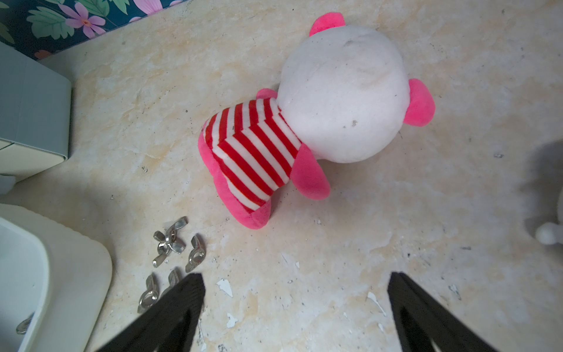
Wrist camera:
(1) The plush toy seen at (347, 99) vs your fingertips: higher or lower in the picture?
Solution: higher
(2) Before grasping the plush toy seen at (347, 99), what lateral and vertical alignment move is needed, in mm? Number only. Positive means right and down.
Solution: (41, -69)
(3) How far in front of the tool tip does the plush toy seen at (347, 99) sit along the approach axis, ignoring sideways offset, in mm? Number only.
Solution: 84
